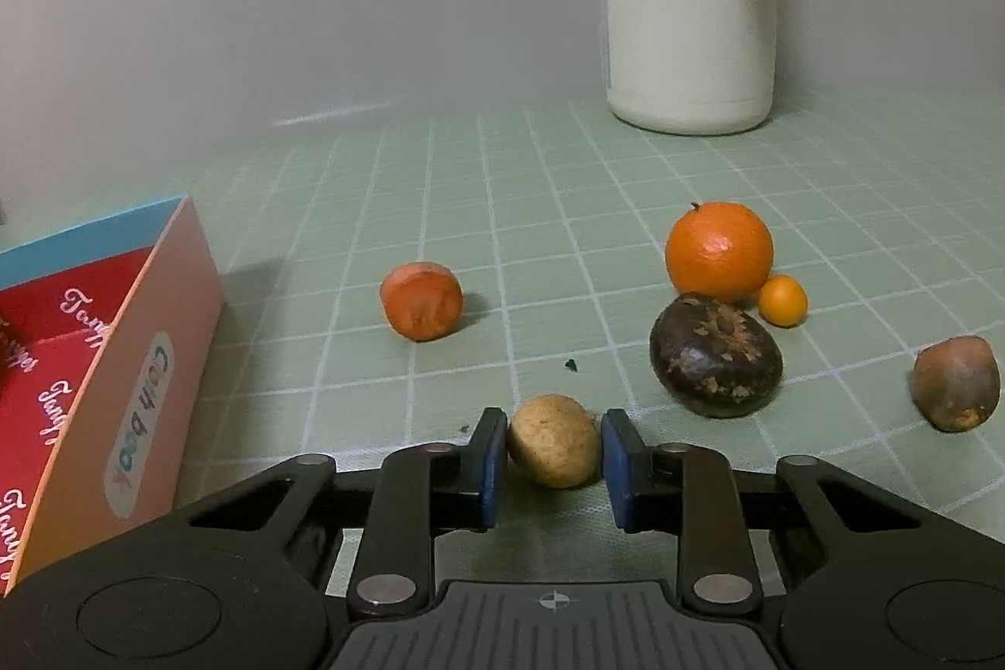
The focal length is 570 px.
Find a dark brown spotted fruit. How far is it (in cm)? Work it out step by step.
Pixel: (715, 359)
Edge pixels: (657, 319), (769, 397)
Size in the image = sqrt((769 - 657)**2 + (397 - 319)**2) = 136 px
Real size ~ 4.3 cm
Distance = focal length * real size / size in the image = 570 * 4.3 / 136 = 18.0 cm
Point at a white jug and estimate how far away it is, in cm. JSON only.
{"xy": [690, 5], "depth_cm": 33.5}
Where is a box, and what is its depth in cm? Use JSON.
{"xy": [75, 338], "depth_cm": 22.6}
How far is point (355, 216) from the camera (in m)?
0.32
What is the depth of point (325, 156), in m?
0.41
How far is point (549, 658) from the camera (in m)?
0.05
